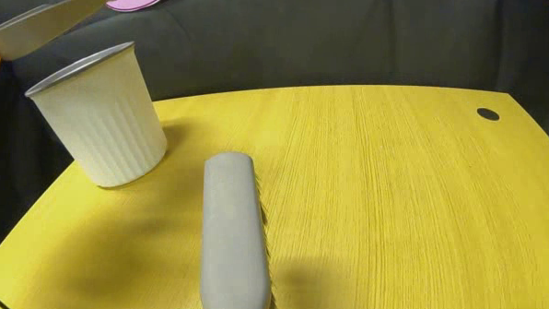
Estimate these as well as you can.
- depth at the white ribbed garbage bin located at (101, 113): 16.6 inches.
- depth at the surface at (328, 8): 24.1 inches.
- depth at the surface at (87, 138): 16.7 inches.
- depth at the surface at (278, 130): 23.9 inches.
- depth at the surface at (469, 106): 24.0 inches.
